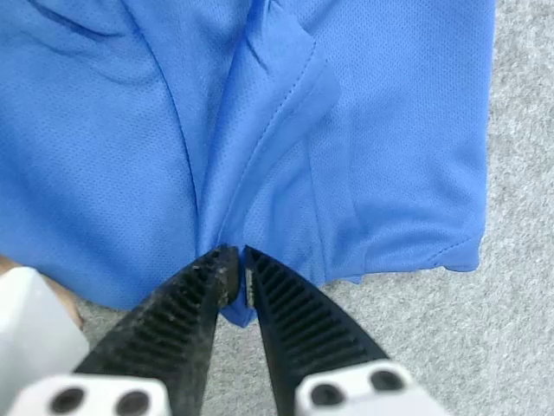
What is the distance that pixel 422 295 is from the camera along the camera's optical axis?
9.42 inches

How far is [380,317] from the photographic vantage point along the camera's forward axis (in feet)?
0.762

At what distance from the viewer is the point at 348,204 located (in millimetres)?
172

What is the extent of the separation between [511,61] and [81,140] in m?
0.223

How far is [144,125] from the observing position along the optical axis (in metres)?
0.147

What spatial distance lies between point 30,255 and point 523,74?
262mm

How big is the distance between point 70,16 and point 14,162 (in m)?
0.055

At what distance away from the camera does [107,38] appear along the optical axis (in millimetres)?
139

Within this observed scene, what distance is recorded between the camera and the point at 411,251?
0.178 m

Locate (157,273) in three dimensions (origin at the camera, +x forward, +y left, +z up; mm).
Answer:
(152, 44, -27)

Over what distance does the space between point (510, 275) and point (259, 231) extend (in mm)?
197

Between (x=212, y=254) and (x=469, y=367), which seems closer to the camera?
(x=212, y=254)

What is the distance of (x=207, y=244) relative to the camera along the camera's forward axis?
0.473 feet

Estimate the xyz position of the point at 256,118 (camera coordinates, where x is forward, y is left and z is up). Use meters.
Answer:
(0.137, 0.005, 0.030)

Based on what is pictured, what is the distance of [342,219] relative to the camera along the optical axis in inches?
6.75

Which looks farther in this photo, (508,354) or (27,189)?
(508,354)

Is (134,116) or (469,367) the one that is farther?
(469,367)
